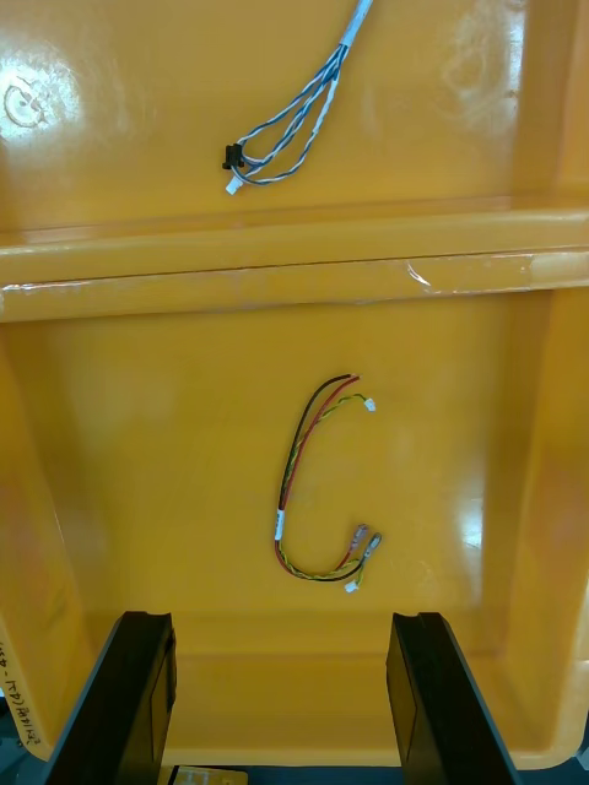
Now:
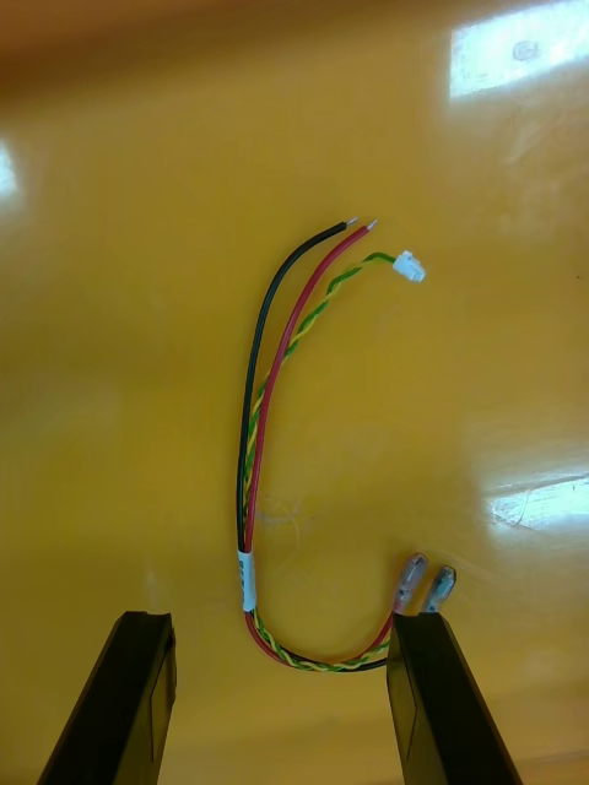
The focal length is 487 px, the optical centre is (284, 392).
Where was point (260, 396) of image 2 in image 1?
[301, 440]
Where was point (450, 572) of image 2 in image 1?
[379, 536]
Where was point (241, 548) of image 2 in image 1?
[279, 508]
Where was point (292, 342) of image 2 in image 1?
[319, 419]
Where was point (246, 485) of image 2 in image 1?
[287, 478]
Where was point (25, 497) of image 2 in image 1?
[183, 468]
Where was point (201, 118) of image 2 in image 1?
[297, 328]
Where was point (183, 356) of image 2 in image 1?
[270, 417]
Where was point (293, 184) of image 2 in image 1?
[330, 357]
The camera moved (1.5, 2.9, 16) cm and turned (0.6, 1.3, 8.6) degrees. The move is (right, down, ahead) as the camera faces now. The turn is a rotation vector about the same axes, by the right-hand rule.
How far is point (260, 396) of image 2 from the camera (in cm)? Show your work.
Same point in image 1: (301, 440)
Lens distortion: small
Without the rotation = (301, 440) rotated by (-0.6, -1.3, -8.6) degrees = (297, 443)
Disparity in y = 443 − 396 = 47 px
Pixels from centre = 443 − 392 = 51 px
Depth = (focal length × move down − pixels from centre × move ahead) ÷ disparity = (487 × 2.9 − 51 × 16) ÷ 47 = (1412.3 − 816) ÷ 47 = 596.3 ÷ 47 = 12.7 cm
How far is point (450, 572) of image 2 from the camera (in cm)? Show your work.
Same point in image 1: (379, 536)
Lens distortion: small
Without the rotation = (379, 536) rotated by (-0.6, -1.3, -8.6) degrees = (389, 526)
Disparity in x = 389 − 450 = -61 px
Pixels from centre = 389 − 284 = 105 px
Depth = (focal length × move right − pixels from centre × move ahead) ÷ disparity = (487 × 1.5 − 105 × 16) ÷ (-61) = (730.5 − 1680) ÷ (-61) = -949.5 ÷ (-61) = 15.6 cm
